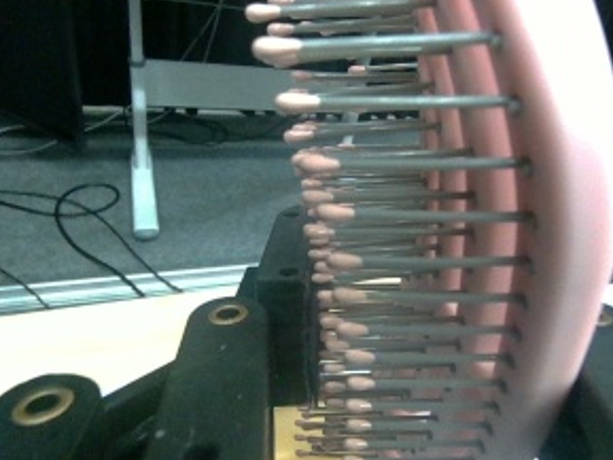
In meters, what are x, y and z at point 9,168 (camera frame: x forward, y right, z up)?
(1.518, -0.935, 0.195)

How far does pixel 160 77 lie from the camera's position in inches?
58.54

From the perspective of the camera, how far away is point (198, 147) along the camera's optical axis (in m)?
1.830

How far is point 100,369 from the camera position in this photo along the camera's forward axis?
0.338 m

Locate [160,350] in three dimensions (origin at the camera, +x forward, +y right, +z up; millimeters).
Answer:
(356, -110, -91)

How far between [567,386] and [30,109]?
1719 mm

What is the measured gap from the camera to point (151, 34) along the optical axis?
143.7 cm

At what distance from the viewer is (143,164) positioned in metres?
1.572

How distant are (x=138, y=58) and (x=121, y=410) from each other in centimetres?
150.9

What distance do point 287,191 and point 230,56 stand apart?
0.504 m

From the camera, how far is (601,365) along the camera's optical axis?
0.061 metres

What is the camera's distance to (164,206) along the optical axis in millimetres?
1501

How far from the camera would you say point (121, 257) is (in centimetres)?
129.9

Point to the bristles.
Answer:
(389,227)

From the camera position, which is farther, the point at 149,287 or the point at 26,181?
the point at 26,181

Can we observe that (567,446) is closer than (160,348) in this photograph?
Yes

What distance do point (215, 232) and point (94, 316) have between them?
1.078m

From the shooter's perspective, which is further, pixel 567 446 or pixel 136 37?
pixel 136 37
